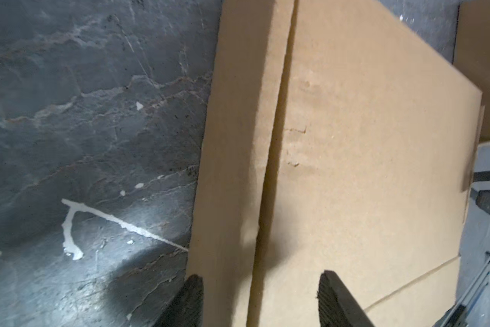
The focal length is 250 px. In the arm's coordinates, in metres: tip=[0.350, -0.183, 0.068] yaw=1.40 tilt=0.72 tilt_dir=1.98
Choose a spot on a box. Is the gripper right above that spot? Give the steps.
Box: pixel (352, 126)
Spot straight below the gripper: (251, 283)
Gap right in the image ≈ 0.054 m
Gap up in the image ≈ 0.056 m
Image right, in the arm's axes = (cos(yaw), sin(yaw)) = (cos(1.40), sin(1.40)) = (0.170, 0.985)
Image up, in the arm's axes = (-sin(yaw), cos(yaw)) = (-0.985, 0.170)
Move = gap right × image right + gap up × image up = 0.054 × (0.170, 0.985) + 0.056 × (-0.985, 0.170) = (-0.046, 0.063) m
New position = tip + move = (0.350, -0.183) + (-0.046, 0.063) = (0.304, -0.120) m
Length of the move = √((-0.046)² + 0.063²) = 0.078 m
Lined up (within 0.02 m)? 0.078 ≥ 0.02, so no
